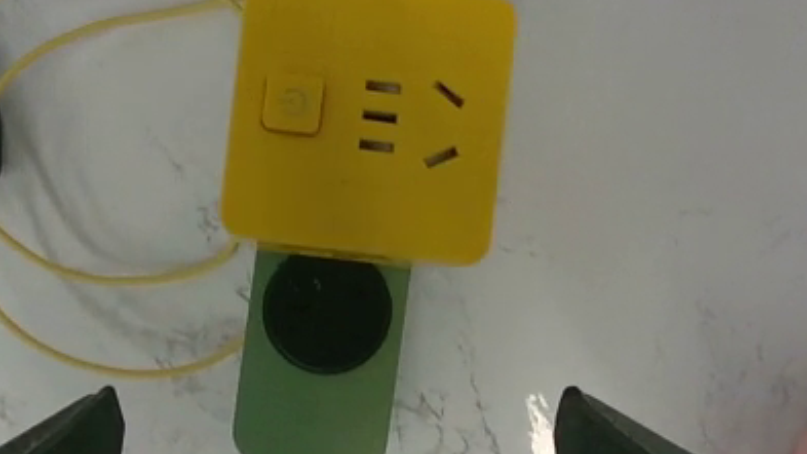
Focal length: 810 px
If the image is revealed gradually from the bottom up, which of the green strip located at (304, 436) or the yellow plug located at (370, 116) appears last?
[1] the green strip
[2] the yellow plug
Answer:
[2]
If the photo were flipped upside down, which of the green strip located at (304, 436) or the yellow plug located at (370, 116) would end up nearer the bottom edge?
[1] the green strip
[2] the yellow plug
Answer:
[2]
